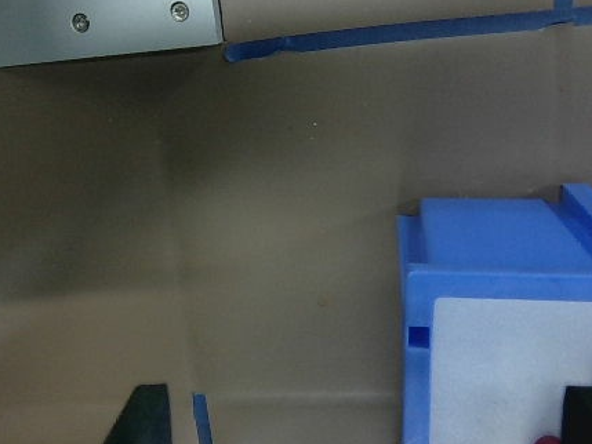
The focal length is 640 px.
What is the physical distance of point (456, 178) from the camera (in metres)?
0.381

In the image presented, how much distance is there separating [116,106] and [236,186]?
0.089 metres

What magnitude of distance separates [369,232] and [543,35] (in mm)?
151

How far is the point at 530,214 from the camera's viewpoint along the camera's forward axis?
0.343 meters

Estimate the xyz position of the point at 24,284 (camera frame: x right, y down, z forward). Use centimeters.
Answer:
(-18.7, 4.3, 44.4)

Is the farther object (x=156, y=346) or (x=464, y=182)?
(x=156, y=346)

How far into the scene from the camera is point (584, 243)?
29.4 cm

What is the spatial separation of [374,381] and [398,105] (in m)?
0.185

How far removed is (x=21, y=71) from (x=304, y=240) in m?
0.205

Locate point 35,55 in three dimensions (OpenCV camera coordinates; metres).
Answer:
(-0.157, -0.100, 0.382)

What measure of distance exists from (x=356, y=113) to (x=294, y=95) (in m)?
0.038

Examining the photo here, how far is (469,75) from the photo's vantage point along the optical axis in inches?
14.19

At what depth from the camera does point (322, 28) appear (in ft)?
1.191

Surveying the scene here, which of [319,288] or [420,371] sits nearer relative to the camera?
[420,371]

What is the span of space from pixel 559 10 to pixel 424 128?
0.317ft

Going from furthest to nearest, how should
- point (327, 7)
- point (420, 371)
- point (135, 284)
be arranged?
1. point (135, 284)
2. point (327, 7)
3. point (420, 371)

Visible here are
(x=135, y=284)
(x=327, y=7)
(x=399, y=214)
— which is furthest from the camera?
(x=135, y=284)

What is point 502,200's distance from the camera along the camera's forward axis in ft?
1.233

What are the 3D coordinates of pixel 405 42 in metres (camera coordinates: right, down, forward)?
(0.062, -0.103, 0.360)

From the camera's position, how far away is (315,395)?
44.1cm

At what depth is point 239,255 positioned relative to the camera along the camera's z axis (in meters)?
0.415

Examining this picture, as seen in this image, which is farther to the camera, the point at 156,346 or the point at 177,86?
the point at 156,346

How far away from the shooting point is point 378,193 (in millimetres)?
390
